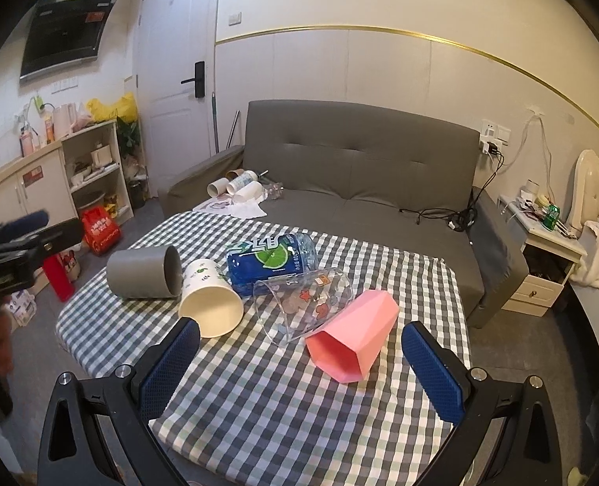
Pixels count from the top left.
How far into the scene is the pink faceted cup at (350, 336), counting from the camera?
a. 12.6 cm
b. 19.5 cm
b
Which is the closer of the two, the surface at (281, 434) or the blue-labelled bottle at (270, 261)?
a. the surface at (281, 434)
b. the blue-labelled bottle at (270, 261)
a
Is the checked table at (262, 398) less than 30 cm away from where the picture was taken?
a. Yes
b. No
a
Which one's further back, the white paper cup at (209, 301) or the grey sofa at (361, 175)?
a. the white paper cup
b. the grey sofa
b
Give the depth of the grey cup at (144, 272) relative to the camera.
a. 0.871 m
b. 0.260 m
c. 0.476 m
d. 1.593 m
b
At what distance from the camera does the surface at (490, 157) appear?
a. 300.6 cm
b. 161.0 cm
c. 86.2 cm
c
